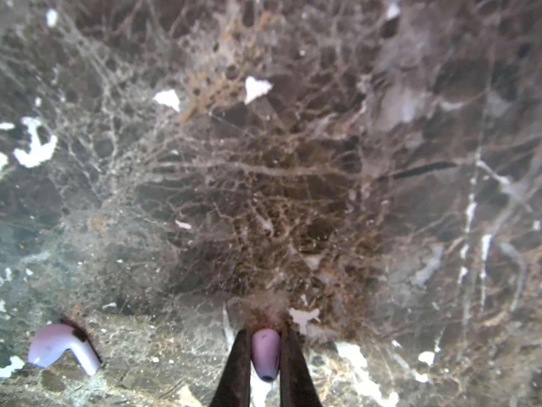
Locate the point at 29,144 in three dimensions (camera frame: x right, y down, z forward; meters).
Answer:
(-0.090, -0.020, 0.082)

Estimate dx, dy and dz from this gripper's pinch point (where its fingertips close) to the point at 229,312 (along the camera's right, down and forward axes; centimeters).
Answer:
(-1.3, -1.0, 0.2)

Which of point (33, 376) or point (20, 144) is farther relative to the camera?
point (33, 376)

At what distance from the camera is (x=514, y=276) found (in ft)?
0.251

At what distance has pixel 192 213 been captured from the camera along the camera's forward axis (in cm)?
8.3

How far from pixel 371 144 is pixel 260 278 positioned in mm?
58

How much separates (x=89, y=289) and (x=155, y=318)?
0.107 ft

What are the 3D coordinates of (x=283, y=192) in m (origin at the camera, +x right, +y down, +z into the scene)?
(0.004, -0.003, 0.077)

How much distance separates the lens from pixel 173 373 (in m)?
0.110

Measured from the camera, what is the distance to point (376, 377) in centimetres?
9.6

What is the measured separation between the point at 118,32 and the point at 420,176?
0.099 meters

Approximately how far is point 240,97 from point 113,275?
8.8 centimetres

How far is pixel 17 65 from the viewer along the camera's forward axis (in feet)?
0.243

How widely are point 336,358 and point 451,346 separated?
43 mm

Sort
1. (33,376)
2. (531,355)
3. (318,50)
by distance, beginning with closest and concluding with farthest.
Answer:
1. (318,50)
2. (531,355)
3. (33,376)

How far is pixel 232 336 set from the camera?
3.87 inches

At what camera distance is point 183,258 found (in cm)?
8.9

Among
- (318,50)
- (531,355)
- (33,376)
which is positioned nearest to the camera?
(318,50)

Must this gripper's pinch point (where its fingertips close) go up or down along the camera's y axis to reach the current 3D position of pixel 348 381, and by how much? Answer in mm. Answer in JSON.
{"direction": "down", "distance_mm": 19}

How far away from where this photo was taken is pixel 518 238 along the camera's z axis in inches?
2.87

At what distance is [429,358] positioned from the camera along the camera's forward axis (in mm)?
90

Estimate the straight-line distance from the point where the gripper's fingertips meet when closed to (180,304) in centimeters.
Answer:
3.8

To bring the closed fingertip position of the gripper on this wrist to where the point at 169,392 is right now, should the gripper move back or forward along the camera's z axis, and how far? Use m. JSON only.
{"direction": "forward", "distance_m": 0.022}

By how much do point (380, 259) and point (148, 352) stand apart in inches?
4.49

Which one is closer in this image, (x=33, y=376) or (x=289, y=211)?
(x=289, y=211)

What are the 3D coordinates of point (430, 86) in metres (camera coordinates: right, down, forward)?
(0.043, -0.029, 0.064)
